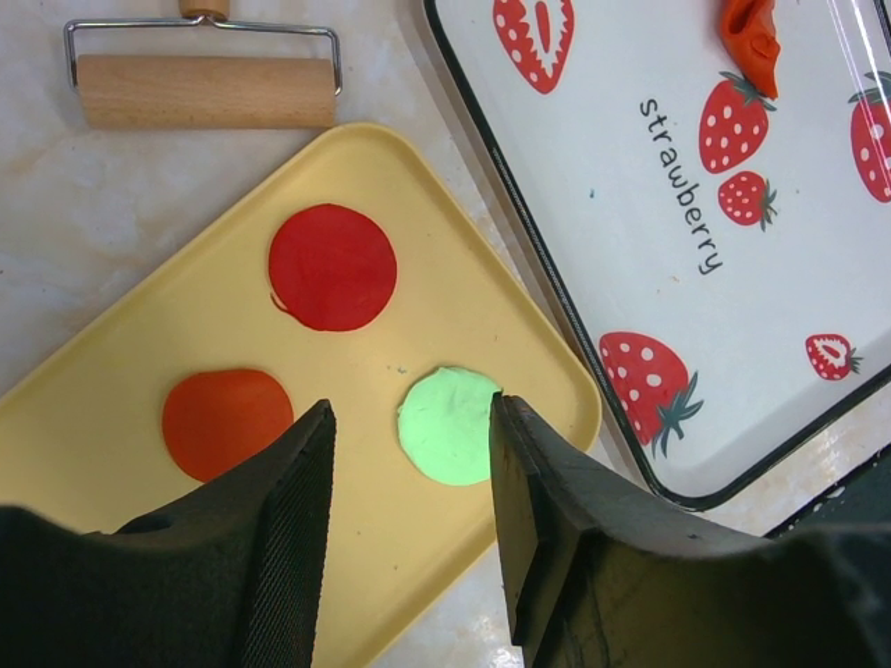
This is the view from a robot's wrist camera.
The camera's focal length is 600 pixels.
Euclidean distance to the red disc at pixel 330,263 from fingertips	162 mm
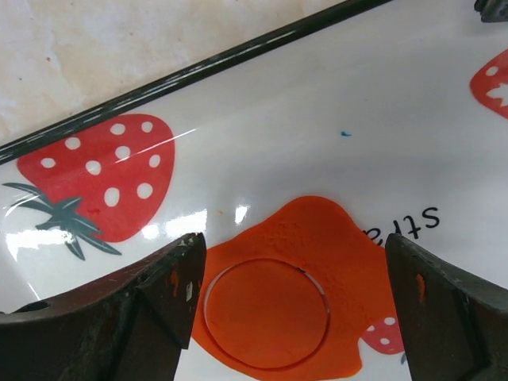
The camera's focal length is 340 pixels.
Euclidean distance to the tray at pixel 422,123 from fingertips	79 mm
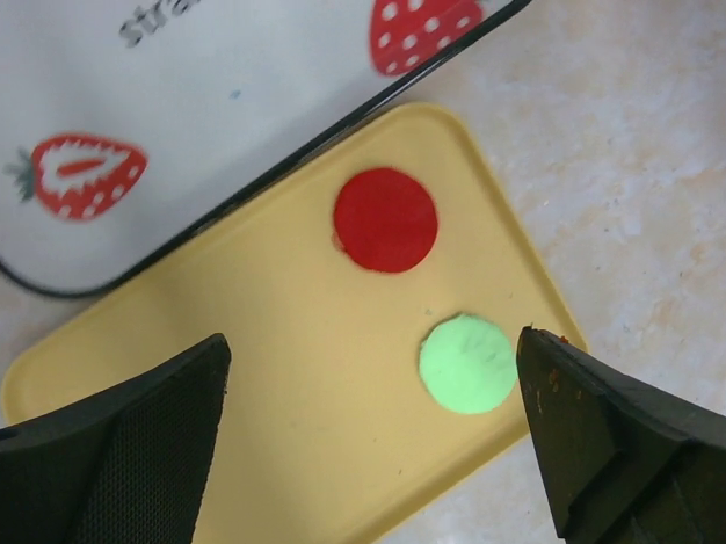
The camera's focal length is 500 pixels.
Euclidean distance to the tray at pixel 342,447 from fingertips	193 mm
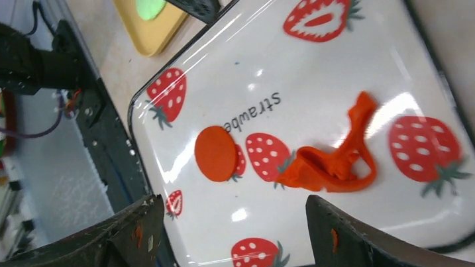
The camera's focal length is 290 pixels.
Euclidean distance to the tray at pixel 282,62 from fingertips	168 mm
